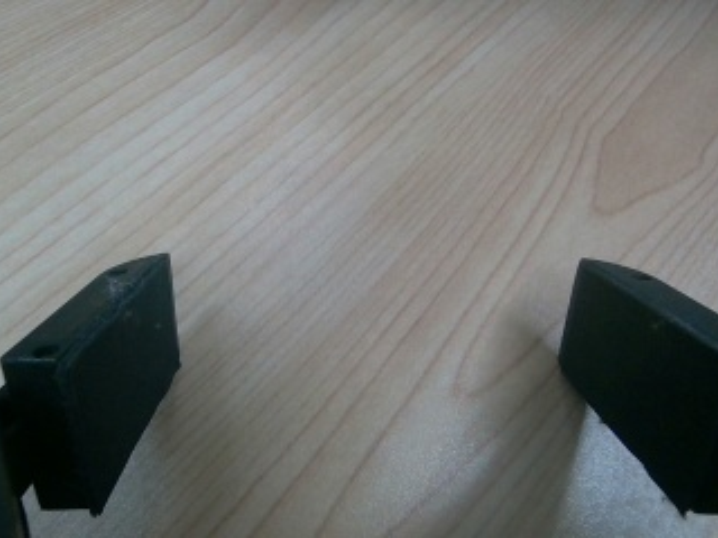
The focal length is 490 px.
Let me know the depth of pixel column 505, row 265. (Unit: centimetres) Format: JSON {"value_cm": 11.3}
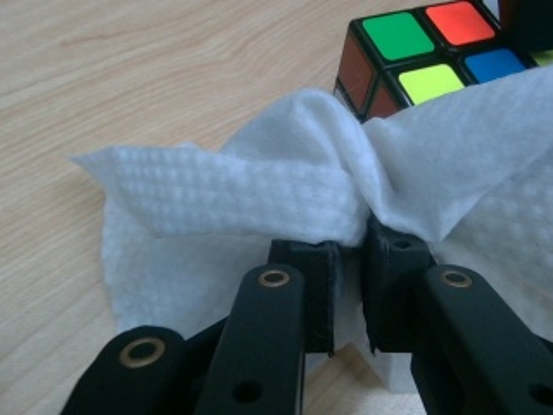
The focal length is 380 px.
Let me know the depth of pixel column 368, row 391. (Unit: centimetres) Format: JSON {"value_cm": 10.6}
